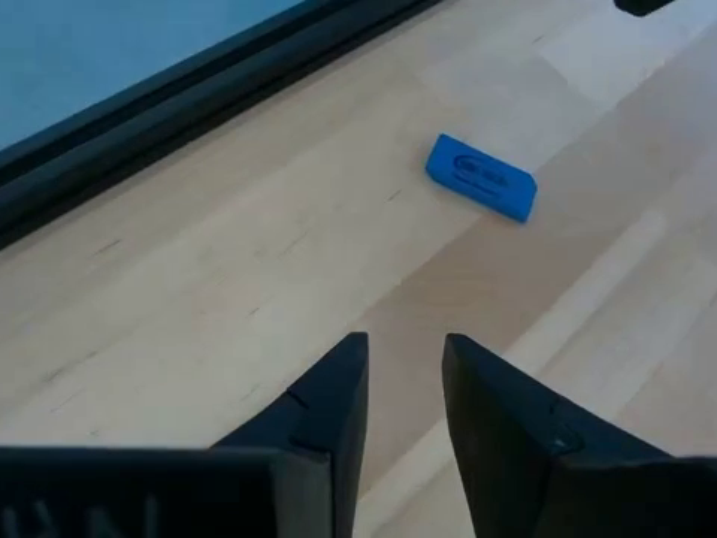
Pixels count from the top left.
point (640, 351) distance to camera	19 cm
point (275, 350) distance from viewpoint	17 cm
deeper of point (392, 508) and point (492, 475)	Point (392, 508)
sensor-to-point (269, 304) distance	18 cm
